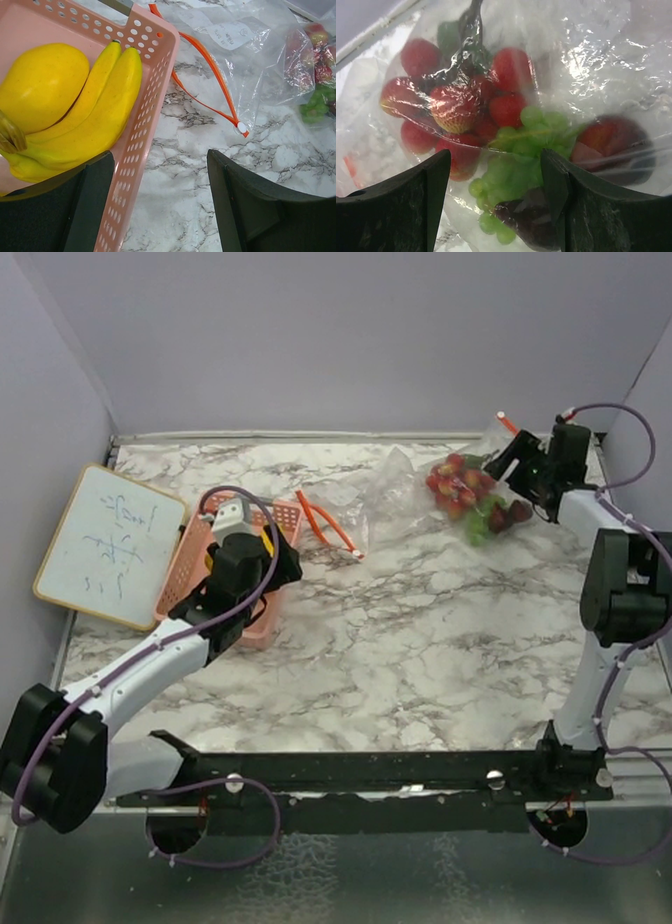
Forward gap along the gripper's axis between gripper tips and the pink basket near (153, 78)? -> About 5.8 in
Forward gap along the gripper's axis between gripper tips and the lemon near (39, 84)? -> About 3.1 in
Am I to the right of the pink basket near (153, 78), meaning I should slide left? -> Yep
By how much, and which way, is the lemon near (39, 84) off to the side of the gripper? -> Left 4.6 in
